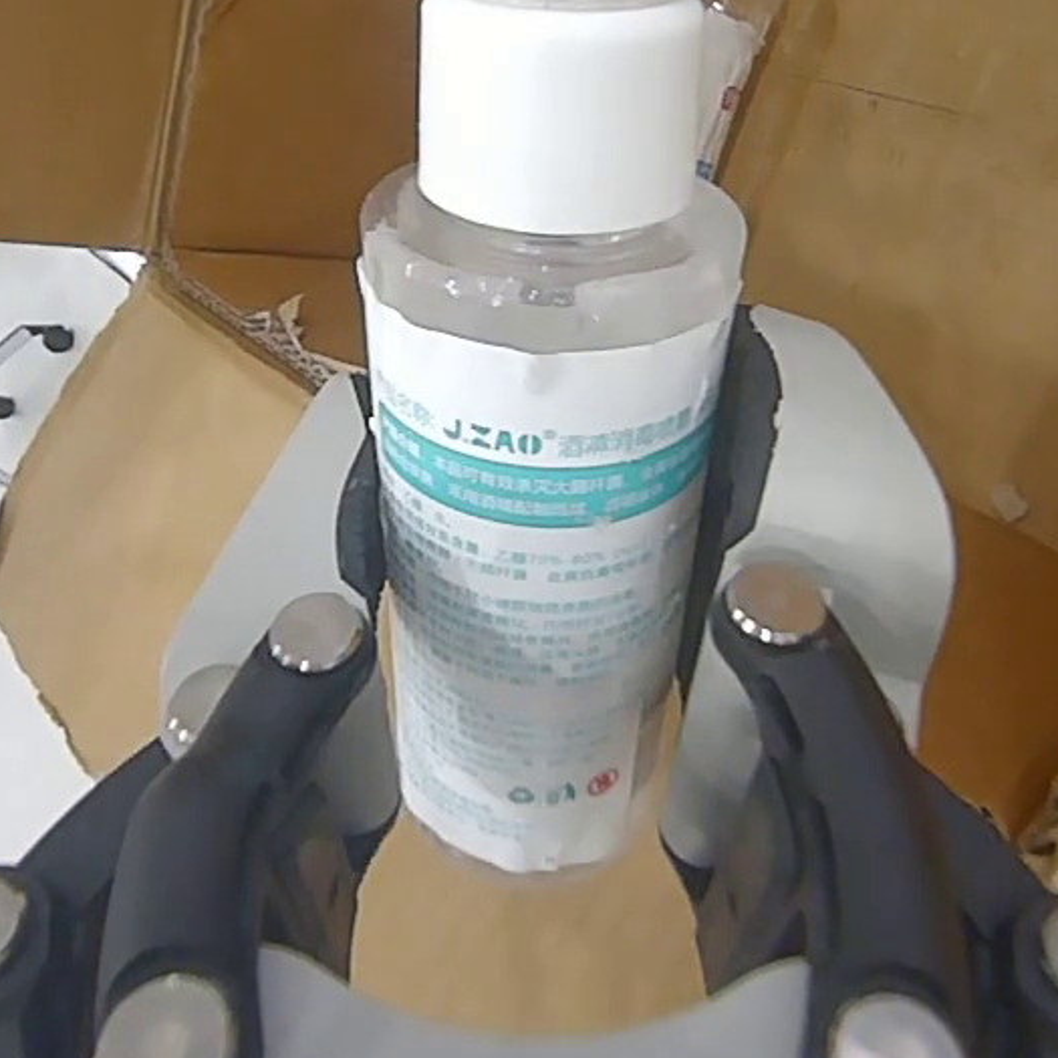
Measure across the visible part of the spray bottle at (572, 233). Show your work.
Real size ≈ 3.7 cm
Edge pixels: (366, 209), (740, 254)
Apparent size = √((740 − 366)² + (254 − 209)²) = 377 px
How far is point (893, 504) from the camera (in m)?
0.090
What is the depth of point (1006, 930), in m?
0.065
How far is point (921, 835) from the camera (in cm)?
6.5
